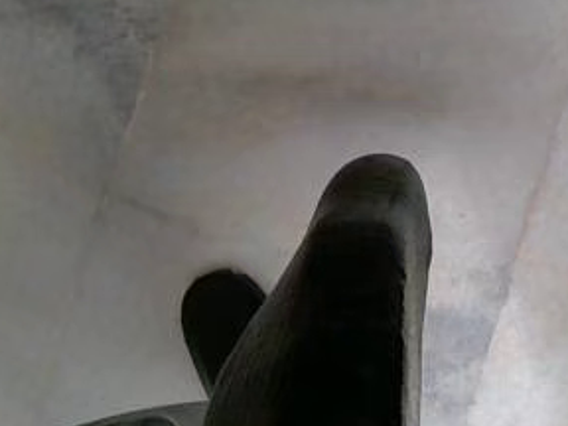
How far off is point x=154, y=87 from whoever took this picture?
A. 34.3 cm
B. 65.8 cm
B
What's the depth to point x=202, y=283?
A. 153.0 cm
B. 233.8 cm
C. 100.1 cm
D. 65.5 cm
D
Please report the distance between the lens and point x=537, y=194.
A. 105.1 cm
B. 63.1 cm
B
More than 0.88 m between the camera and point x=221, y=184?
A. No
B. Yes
A
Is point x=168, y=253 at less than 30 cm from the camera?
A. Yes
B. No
B
